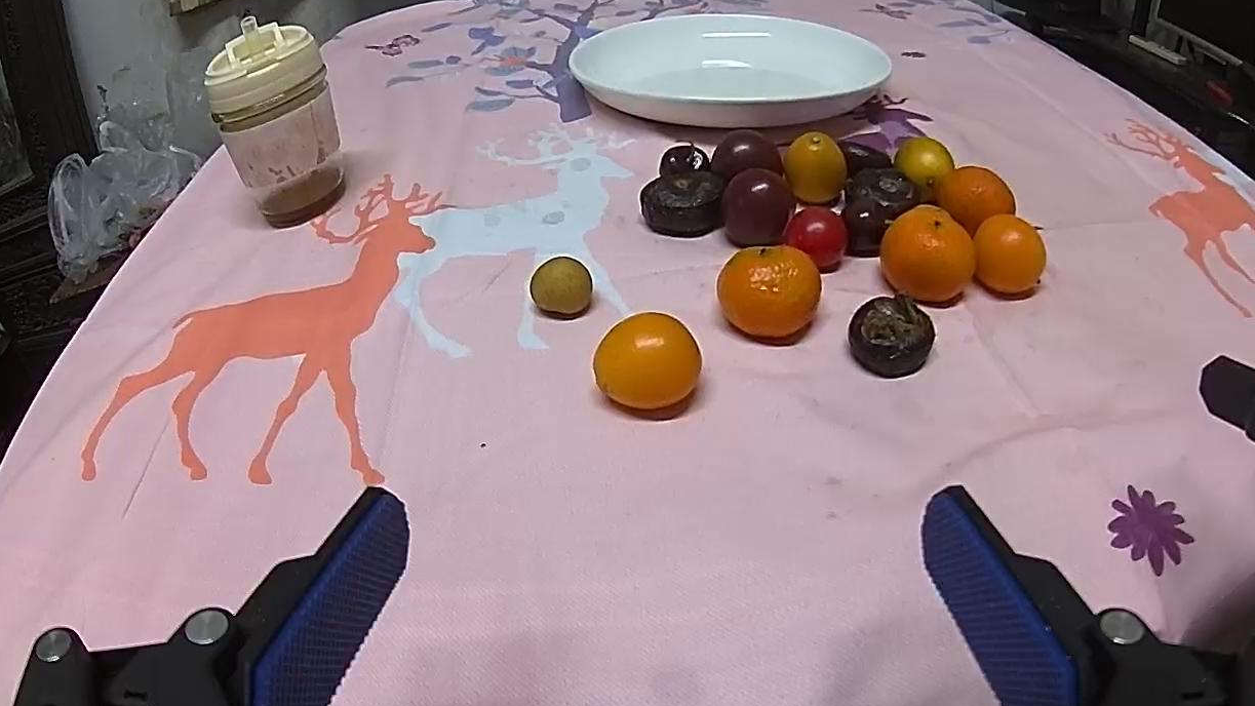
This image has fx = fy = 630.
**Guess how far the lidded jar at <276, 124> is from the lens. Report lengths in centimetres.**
32.0

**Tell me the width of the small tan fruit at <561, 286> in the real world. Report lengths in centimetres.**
2.9

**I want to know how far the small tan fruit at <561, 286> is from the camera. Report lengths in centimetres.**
27.3

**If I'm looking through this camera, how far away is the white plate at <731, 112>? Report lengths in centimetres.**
38.6

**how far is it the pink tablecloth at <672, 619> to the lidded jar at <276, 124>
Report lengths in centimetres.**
34.9

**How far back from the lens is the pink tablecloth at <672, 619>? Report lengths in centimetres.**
16.4

